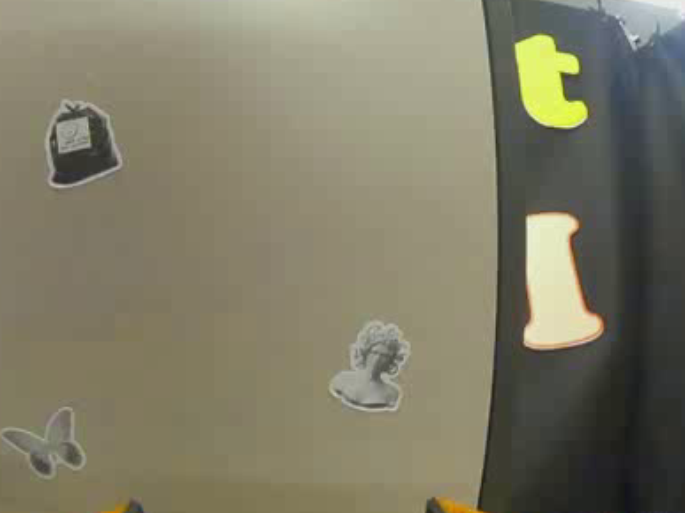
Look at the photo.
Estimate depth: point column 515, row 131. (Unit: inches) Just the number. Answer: 11.4
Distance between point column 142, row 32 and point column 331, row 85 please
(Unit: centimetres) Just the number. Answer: 10.9
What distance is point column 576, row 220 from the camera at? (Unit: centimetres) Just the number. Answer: 117.1
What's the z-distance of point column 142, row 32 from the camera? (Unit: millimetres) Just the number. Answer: 269
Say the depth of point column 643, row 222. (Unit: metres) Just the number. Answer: 0.972
